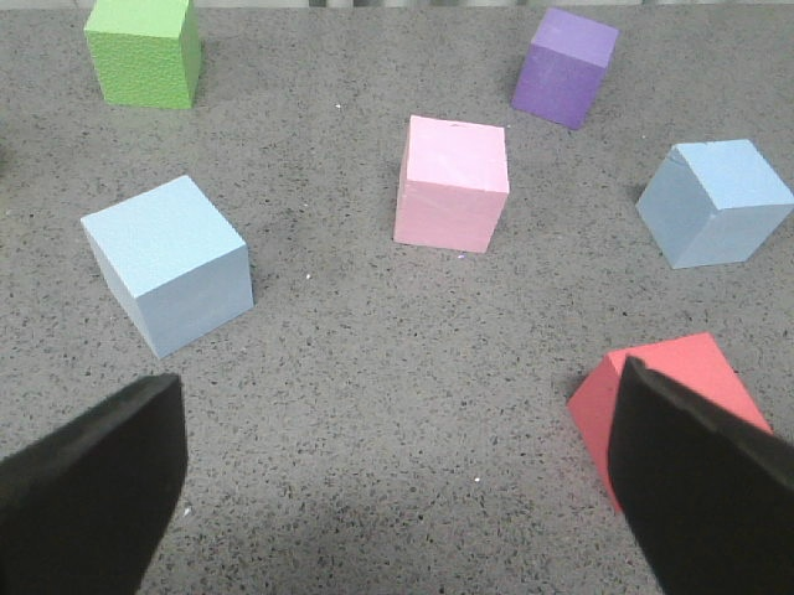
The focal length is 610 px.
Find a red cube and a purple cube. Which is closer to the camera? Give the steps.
Red cube: pixel (689, 367), depth ≈ 30.5 cm
Purple cube: pixel (566, 67), depth ≈ 46.4 cm
Compare the depths: 30.5 < 46.4
Closer: red cube
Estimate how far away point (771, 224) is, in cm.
40.2
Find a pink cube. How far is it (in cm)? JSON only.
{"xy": [452, 184], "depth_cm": 36.0}
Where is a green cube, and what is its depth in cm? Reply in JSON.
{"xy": [143, 48], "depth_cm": 41.4}
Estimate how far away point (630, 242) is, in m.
0.432
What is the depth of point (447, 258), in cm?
40.2
